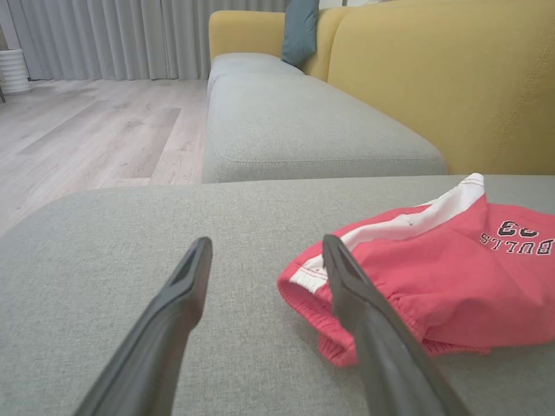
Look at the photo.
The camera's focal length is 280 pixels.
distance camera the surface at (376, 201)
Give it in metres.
0.37
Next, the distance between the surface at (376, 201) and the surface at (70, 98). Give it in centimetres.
293
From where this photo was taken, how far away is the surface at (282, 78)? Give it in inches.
51
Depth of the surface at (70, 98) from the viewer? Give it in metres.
2.37
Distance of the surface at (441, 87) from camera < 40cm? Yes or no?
no
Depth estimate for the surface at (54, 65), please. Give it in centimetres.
304
